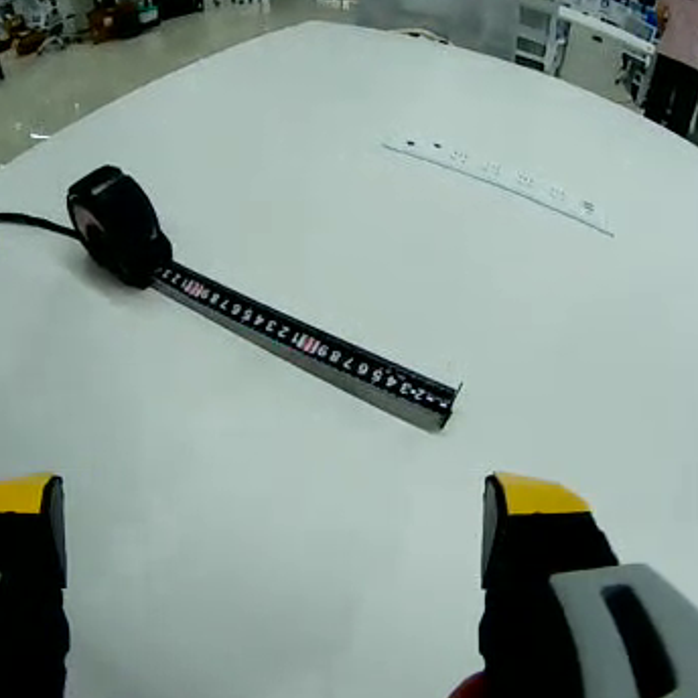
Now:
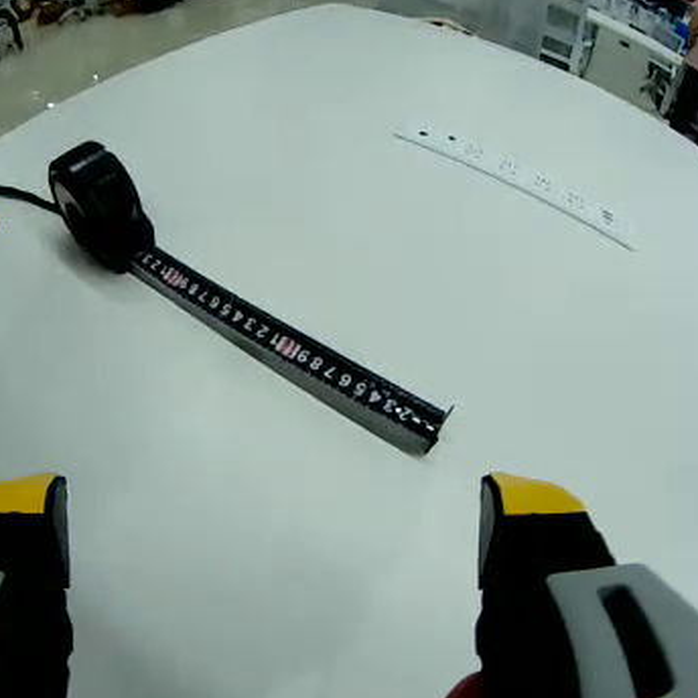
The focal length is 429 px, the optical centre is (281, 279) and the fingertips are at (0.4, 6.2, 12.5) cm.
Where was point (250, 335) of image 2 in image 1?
[272, 336]
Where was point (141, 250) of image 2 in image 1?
[160, 266]
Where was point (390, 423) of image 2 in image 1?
[406, 403]
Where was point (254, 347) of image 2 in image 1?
[277, 347]
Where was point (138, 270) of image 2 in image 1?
[159, 285]
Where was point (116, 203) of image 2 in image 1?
[136, 224]
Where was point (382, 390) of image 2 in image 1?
[397, 375]
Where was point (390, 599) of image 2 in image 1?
[396, 585]
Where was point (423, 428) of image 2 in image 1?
[437, 405]
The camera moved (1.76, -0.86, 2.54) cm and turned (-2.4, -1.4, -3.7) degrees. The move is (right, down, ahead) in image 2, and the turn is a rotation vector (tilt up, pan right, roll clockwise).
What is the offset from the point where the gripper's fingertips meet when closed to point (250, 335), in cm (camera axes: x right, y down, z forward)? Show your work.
Same point in image 1: (272, 336)
Lens distortion: small
Without the rotation = (272, 336) rotated by (2.4, 1.4, 3.7) degrees = (279, 317)
Shift in x = 279 - 250 = 29 px
Pixels from centre = 279 - 281 = -2 px
Depth = (focal length · move right - pixels from centre · move ahead) / shift = (429 · 1.76 - (-2) · 2.54) / 29 = (755.04 - (-5.08)) / 29 = 760.12 / 29 = 26.2 cm
Right of the camera = (x - centre x) · depth / focal length = (250 - 281) · 26.2 / 429 = -1.9 cm
Down from the camera = (y - centre y) · depth / focal length = (335 - 279) · 26.2 / 429 = 3.4 cm
From the fingertips = (right, down, depth) - fingertips = (-1.9, 3.4, 26.2) - (0.4, 6.2, 12.5) = (-2.3, -2.8, 13.7) cm
Between the fingers? no
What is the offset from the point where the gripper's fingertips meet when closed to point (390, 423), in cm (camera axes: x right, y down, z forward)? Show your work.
Same point in image 1: (406, 403)
Lens distortion: small
Without the rotation = (406, 403) rotated by (2.4, 1.4, 3.7) degrees = (408, 393)
Shift in y = 393 - 423 = -30 px
Pixels from centre = 393 - 279 = 114 px
Depth = (focal length · move down - pixels from centre · move ahead) / shift = (429 · (-0.86) - 114 · 2.54) / (-30) = (-368.94 - 289.56) / (-30) = -658.5 / (-30) = 21.9 cm
Right of the camera ≈ 6.0 cm
Down from the camera ≈ 7.8 cm
From the fingertips = (right, down, depth) - fingertips = (6.0, 7.8, 21.9) - (0.4, 6.2, 12.5) = (5.6, 1.6, 9.4) cm
Between the fingers? no
